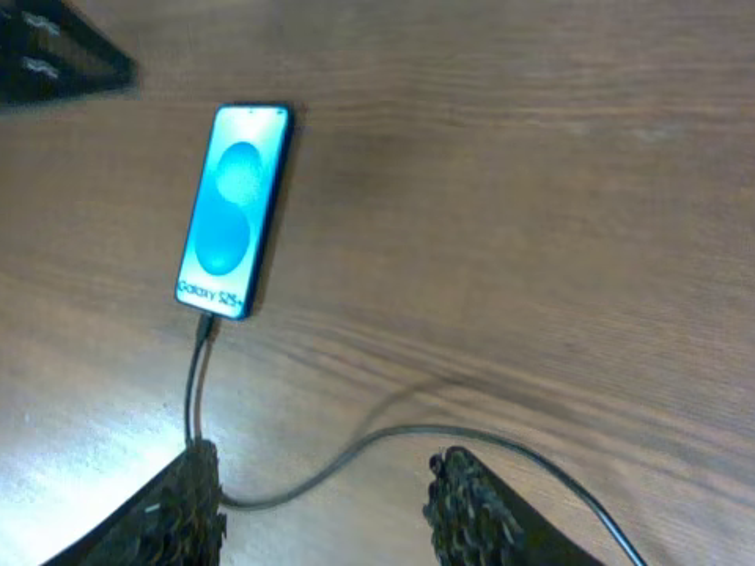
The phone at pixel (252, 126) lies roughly 13.0 inches from the fingertips.
